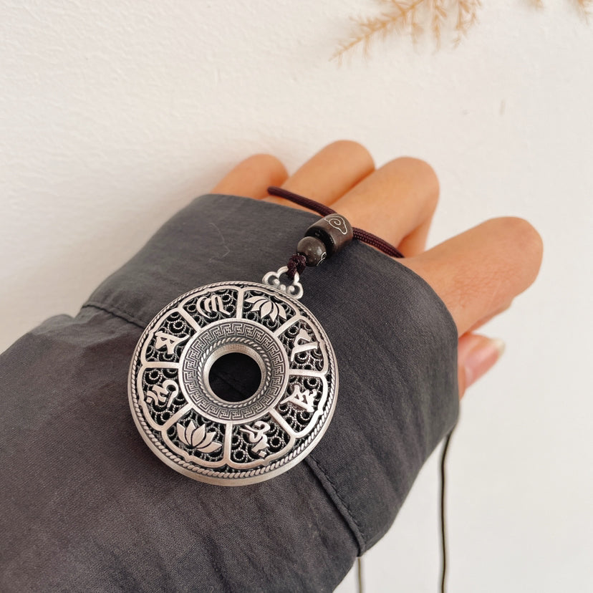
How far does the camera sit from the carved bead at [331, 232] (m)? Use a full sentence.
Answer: The depth of the carved bead at [331, 232] is 0.20 m.
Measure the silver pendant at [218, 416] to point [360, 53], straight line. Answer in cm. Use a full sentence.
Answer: The distance of the silver pendant at [218, 416] from point [360, 53] is about 12 cm.
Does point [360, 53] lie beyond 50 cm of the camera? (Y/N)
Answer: N
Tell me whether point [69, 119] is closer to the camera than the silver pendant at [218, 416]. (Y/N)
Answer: N
